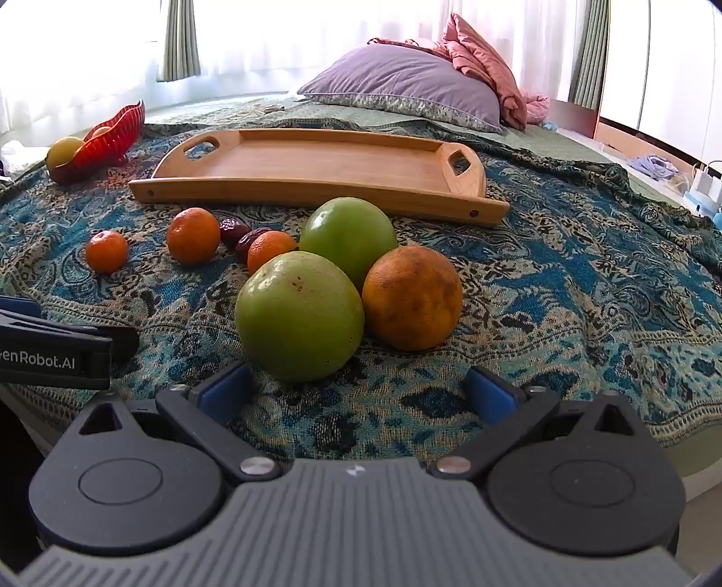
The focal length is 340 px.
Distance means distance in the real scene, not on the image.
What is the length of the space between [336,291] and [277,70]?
1.836m

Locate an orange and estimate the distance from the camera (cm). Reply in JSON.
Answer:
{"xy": [413, 297], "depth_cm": 14.6}

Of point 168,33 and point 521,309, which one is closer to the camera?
point 521,309

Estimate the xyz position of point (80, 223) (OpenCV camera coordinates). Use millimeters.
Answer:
(-292, -69, 261)

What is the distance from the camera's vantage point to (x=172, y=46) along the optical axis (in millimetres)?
1199

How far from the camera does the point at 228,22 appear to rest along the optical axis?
128.9 centimetres

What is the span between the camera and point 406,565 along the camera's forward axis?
0.115 feet

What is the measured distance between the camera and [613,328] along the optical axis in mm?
157

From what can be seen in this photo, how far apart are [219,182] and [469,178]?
0.799 feet

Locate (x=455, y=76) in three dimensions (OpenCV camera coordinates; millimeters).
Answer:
(301, -653, 857)

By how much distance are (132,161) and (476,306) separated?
0.576 m

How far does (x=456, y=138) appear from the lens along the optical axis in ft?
1.832

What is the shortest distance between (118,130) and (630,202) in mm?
826

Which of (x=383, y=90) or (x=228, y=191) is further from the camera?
(x=383, y=90)

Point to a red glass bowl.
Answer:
(110, 135)

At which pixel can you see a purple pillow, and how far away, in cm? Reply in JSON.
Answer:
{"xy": [401, 85], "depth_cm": 87.9}

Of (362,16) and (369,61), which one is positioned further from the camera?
(362,16)

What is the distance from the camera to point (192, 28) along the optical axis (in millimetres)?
1216

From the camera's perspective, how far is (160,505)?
4.1cm

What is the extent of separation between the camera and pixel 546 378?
0.140 metres

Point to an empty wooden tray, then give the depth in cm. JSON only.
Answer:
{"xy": [315, 158], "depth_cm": 39.5}
